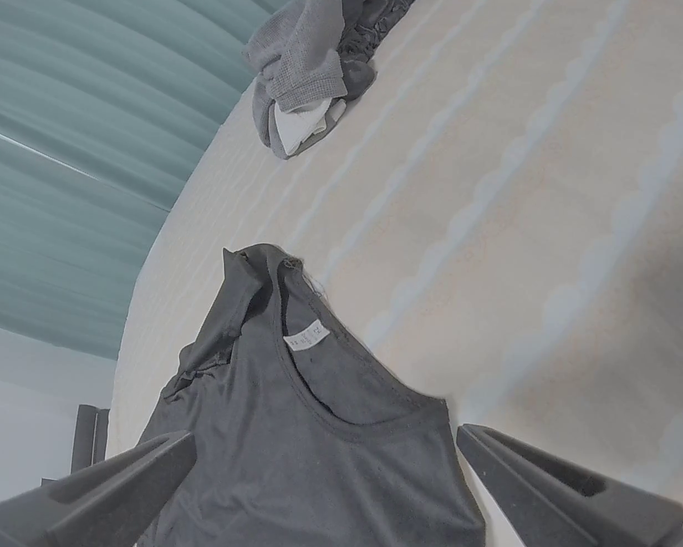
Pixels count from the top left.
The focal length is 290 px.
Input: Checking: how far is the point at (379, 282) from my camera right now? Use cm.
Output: About 19.8 centimeters
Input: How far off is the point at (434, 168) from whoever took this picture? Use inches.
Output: About 7.8 inches
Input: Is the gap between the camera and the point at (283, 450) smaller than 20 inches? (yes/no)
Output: Yes
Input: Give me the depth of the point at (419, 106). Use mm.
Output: About 234 millimeters
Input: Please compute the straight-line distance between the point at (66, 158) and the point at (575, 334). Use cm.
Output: About 193.4 centimeters
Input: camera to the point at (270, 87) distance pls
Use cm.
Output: About 30.1 centimeters
